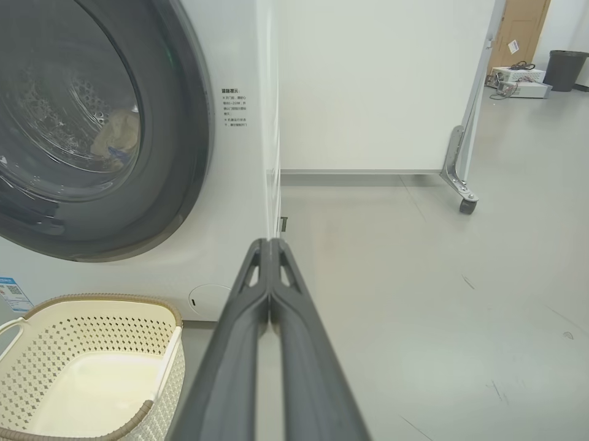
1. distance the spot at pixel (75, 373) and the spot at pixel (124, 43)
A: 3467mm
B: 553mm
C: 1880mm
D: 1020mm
B
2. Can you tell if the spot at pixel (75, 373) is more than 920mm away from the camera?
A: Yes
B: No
B
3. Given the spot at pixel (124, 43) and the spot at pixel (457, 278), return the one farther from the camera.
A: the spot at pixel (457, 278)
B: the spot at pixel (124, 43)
A
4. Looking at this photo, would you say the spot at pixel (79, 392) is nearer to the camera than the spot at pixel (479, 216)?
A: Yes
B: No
A
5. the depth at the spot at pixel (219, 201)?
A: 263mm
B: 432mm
B
